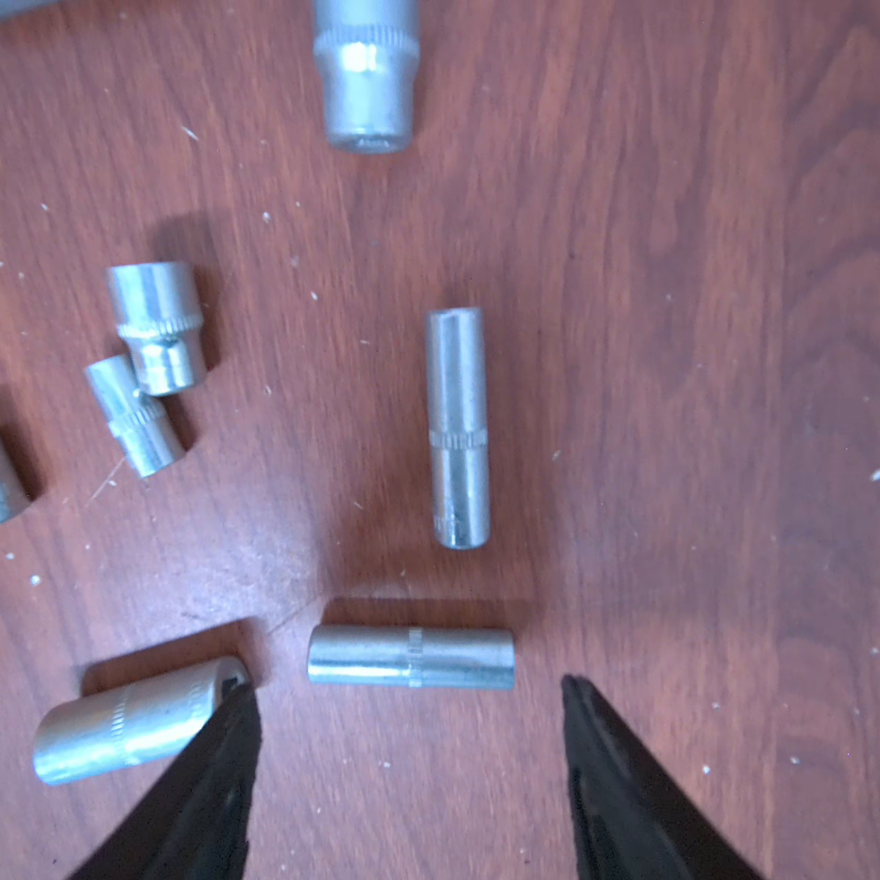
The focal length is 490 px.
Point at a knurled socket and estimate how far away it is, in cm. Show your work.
Pixel: (410, 655)
Endpoints: (308, 655), (515, 659)
Apparent size = sqrt((515 - 308)^2 + (659 - 655)^2) = 207 px
Actual size ≈ 4.6 cm
Distance from the camera = focal length * actual size / apparent size = 490 * 4.6 / 207 = 10.9 cm
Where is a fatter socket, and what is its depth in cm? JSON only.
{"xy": [116, 731], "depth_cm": 11.1}
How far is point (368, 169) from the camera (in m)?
0.095
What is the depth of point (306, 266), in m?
0.100
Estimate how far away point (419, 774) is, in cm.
12.5
